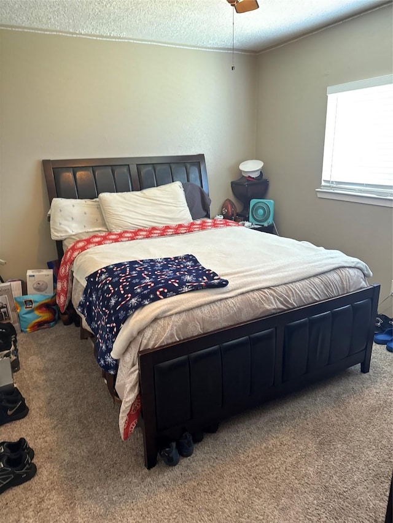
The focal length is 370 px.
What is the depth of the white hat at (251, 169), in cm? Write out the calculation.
Edge pixels: (238, 166), (263, 166)
True span parallel to the image plane ≈ 26.5 cm
Span in the image = 263 − 238 = 25 px
Depth = focal length × true span ÷ span in the image = 370 × 26.5 ÷ 25 = 392.2 cm
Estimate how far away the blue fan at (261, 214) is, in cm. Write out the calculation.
Edge pixels: (261, 199), (261, 225)
True span parallel to the image plane ≈ 28.2 cm
Span in the image = 225 − 199 = 26 px
Depth = focal length × true span ÷ span in the image = 370 × 28.2 ÷ 26 = 401.3 cm
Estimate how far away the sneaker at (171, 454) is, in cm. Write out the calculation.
Edge pixels: (171, 442), (171, 467)
True span parallel to the image plane ≈ 11.3 cm
Span in the image = 467 − 442 = 25 px
Depth = focal length × true span ÷ span in the image = 370 × 11.3 ÷ 25 = 167.2 cm
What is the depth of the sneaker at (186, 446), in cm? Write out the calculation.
Edge pixels: (186, 432), (186, 458)
True span parallel to the image plane ≈ 12.3 cm
Span in the image = 458 − 432 = 26 px
Depth = focal length × true span ÷ span in the image = 370 × 12.3 ÷ 26 = 175.0 cm
